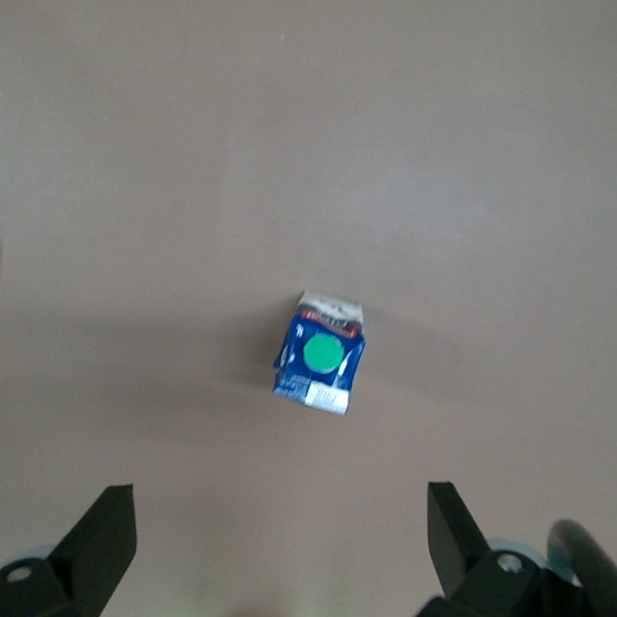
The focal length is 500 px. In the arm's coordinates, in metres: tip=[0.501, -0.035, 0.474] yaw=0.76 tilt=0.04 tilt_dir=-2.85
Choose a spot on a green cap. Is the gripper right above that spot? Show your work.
Green cap: at (324, 352)
Going straight down, the gripper lands at: (310, 342)
Gap right in the image ≈ 0.013 m
Gap up in the image ≈ -0.010 m
Image right, in the arm's axes = (cos(yaw), sin(yaw)) = (cos(0.76), sin(0.76)) = (0.725, 0.689)
Image up, in the arm's axes = (-sin(yaw), cos(yaw)) = (-0.689, 0.725)
Move = gap right * image right + gap up * image up = 0.013 * (0.725, 0.689) + (-0.010) * (-0.689, 0.725) = (0.016, 0.002) m
Goal = tip + move = (0.501, -0.035) + (0.016, 0.002) = (0.517, -0.033) m
Length of the move = sqrt(0.016^2 + 0.002^2) = 0.016 m
Lined up (within 0.02 m)? 0.016 < 0.02, so yes
